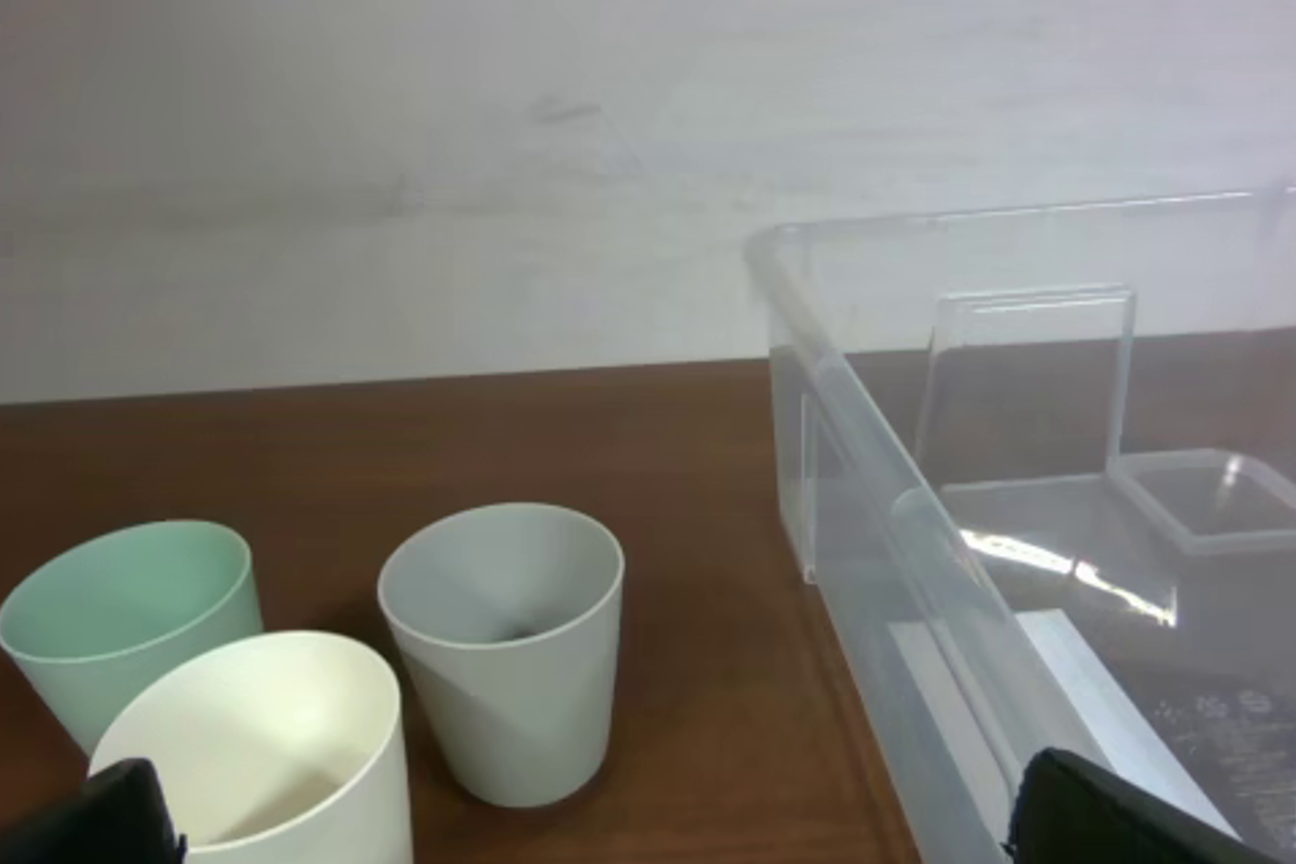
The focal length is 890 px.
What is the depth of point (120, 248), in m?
0.595
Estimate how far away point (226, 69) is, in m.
0.541
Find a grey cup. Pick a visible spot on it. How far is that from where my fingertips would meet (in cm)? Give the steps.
Where the fingertips would meet: at (595, 804), depth ≈ 9.5 cm
Grey cup: at (501, 585), depth ≈ 32.3 cm
Forward = object depth - fingertip depth = 32.3 - 9.5 = 22.8 cm
Right of the fingertips ≈ -3.7 cm
Down from the fingertips ≈ 0.0 cm
Distance = √(forward² + right² + down²) = √(22.8² + (-3.7)² + 0.0²) = 23.1 cm
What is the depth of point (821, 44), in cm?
53.0
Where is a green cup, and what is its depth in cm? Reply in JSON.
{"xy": [145, 599], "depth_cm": 32.4}
